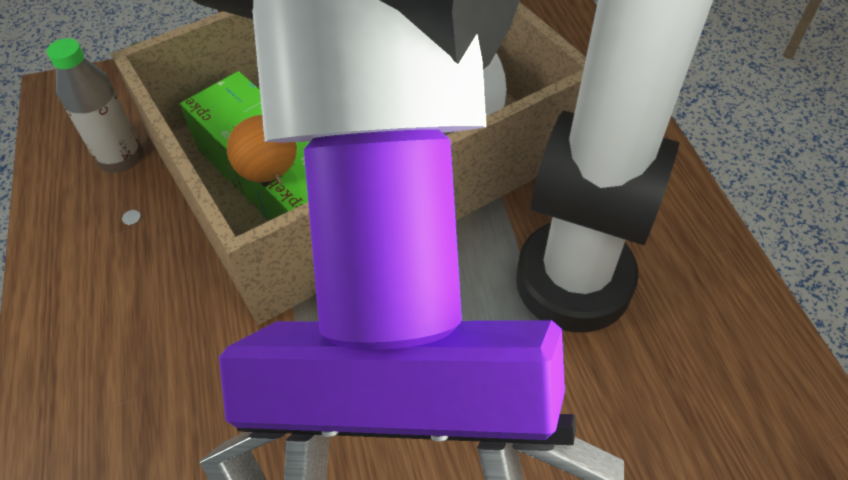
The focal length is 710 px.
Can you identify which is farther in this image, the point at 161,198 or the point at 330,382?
the point at 161,198

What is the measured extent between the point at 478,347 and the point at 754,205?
168.9cm

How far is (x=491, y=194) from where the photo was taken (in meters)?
0.753

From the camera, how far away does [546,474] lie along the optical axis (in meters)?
0.593

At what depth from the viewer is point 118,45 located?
208.1cm

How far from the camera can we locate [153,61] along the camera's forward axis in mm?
753

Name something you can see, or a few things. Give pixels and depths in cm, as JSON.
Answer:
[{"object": "bottle", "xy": [94, 108], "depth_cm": 72.3}]

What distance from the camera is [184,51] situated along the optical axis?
765 mm

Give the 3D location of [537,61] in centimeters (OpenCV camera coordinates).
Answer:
(12.3, -19.4, 77.3)

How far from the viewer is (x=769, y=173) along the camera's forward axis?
1.753 meters

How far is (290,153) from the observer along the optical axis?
657 millimetres

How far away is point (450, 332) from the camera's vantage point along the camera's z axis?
211mm

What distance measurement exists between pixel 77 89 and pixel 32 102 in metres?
0.210

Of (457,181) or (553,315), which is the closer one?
(553,315)

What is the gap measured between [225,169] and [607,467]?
635mm

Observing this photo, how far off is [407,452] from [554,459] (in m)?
0.424

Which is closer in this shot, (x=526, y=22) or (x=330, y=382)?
(x=330, y=382)

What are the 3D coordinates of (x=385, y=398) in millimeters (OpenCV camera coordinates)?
(-11, 45, 203)
